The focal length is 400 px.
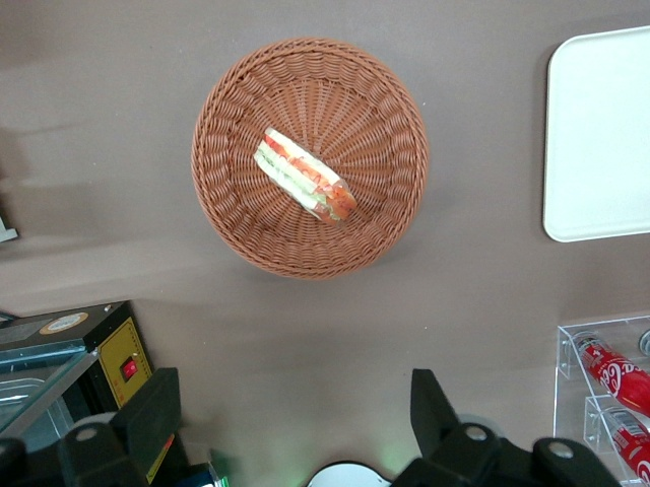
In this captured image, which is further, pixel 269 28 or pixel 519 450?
pixel 269 28

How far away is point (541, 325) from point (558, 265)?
0.325 feet

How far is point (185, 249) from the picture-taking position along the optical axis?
1.912ft

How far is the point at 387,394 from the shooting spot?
651mm

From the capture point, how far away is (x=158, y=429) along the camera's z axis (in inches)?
5.13

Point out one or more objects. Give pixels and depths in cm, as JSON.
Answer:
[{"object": "sandwich", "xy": [302, 174], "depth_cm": 44.4}]

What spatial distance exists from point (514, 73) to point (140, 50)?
48.2cm

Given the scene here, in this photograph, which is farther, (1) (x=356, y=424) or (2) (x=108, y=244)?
(1) (x=356, y=424)

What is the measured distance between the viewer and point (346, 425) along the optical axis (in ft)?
2.20

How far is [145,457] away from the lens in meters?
0.12

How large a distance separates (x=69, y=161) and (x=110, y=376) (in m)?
0.30

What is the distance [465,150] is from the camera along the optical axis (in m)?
0.53

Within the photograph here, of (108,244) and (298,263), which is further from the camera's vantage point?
(108,244)

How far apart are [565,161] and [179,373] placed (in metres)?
0.66

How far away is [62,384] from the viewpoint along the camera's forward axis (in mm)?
438

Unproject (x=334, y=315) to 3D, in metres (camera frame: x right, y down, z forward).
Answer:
(0.011, 0.102, 0.610)

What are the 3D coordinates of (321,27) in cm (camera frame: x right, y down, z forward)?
(-0.8, -27.8, 49.3)

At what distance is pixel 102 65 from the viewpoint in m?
0.51
